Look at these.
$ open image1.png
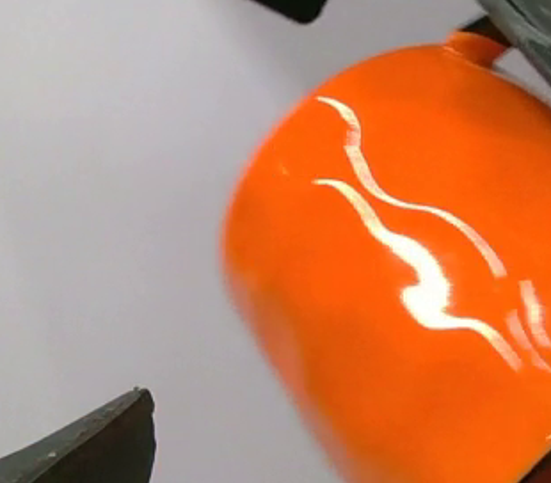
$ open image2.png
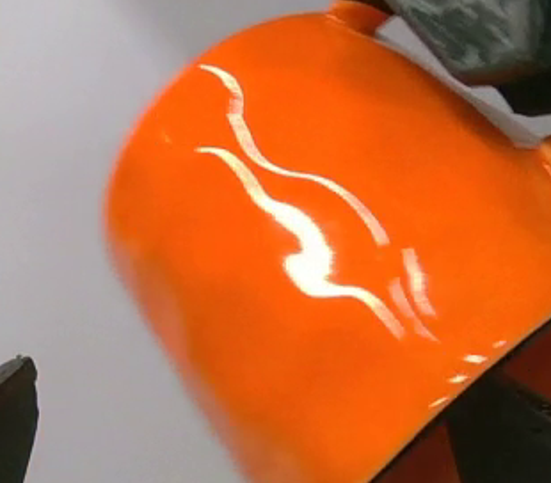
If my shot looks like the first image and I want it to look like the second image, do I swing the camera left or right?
right
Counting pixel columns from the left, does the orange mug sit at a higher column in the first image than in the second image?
yes
